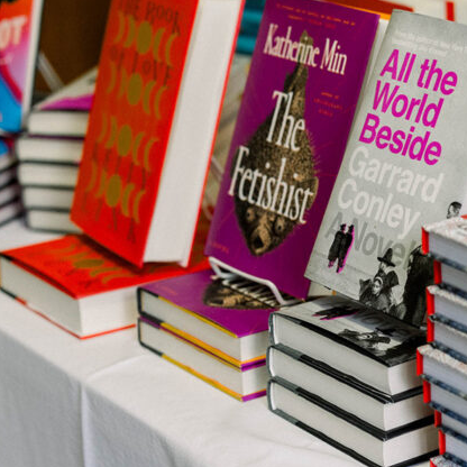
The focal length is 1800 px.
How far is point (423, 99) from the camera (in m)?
1.335
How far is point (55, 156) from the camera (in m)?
1.770
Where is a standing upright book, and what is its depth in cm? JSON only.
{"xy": [420, 155], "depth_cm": 133.0}
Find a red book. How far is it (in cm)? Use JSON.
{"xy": [155, 115], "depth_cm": 154.1}
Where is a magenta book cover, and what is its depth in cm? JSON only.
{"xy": [289, 137], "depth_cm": 147.1}
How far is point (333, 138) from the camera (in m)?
1.430
